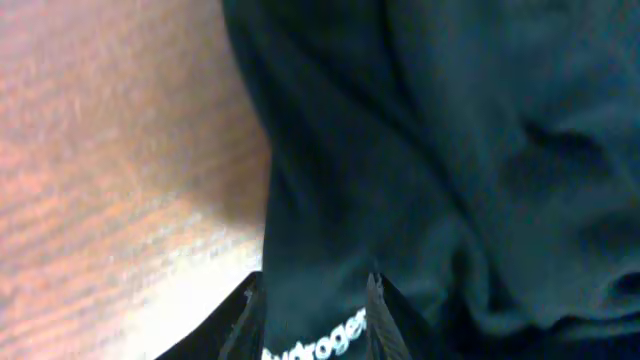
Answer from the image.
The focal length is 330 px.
Q1. depth from camera for the point at <130, 31>
Answer in a sentence.
A1. The camera sees the point at <130, 31> at a depth of 121 millimeters.

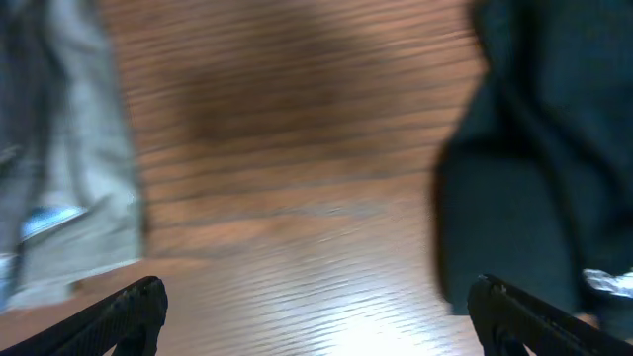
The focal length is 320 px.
Q2. depth from camera for the point at <163, 26>
Answer in a sentence.
A2. The camera sees the point at <163, 26> at a depth of 188 millimeters.

